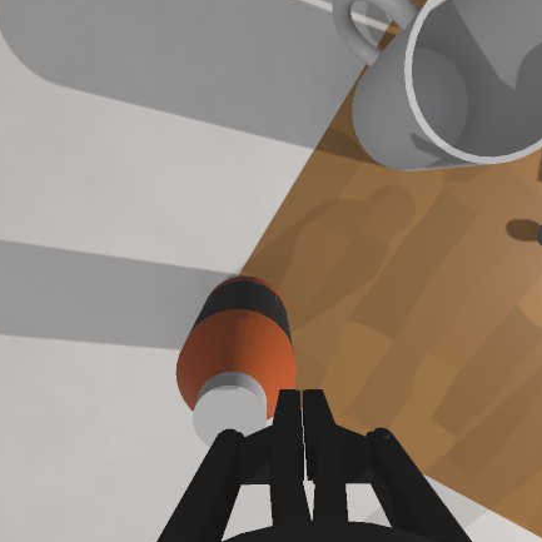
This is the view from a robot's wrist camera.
- To grab the spot at pixel (150, 341), do I steer left or right?
- left
- What's the hand-relative offset to the mug at (467, 69)?
- right: 108 mm, up: 156 mm, forward: 136 mm
- Do you know how far the fingertips are from the spot at pixel (118, 1)?
- 263 mm
- How far to the left or right of where the gripper is pointing is the bottle?
- left: 28 mm
